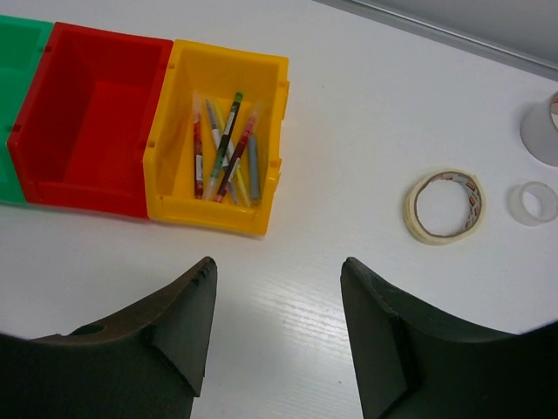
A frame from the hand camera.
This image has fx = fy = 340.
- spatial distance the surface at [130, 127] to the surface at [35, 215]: 0.139 metres.
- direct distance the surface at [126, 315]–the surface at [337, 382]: 0.306 metres.
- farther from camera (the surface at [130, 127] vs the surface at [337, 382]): The surface at [130, 127].
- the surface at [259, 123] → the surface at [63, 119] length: 0.207 metres.
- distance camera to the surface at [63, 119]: 0.356 metres.
